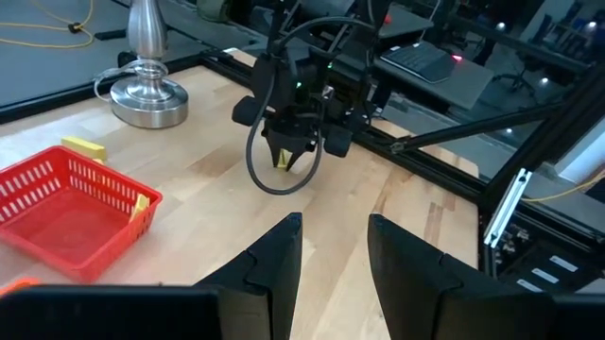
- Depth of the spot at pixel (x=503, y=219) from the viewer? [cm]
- 54.9 cm
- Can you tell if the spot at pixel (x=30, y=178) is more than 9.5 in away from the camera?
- Yep
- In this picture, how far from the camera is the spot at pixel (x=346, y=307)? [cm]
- 37.8 cm
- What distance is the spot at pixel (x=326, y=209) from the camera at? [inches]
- 19.7 in
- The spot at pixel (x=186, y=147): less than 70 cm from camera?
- Yep
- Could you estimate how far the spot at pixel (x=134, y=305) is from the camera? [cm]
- 3.5 cm
